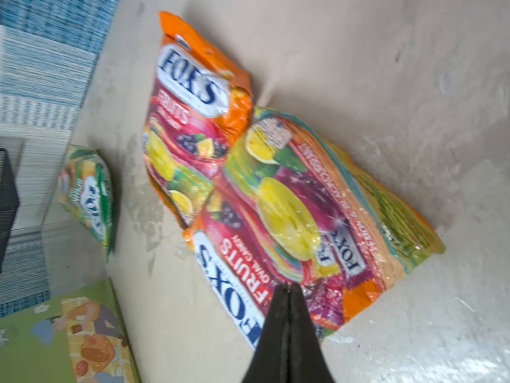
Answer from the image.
Is the green packet near (x=84, y=192) less than 30cm from where the fingers end? Write 1 for yes and 0 for no.
0

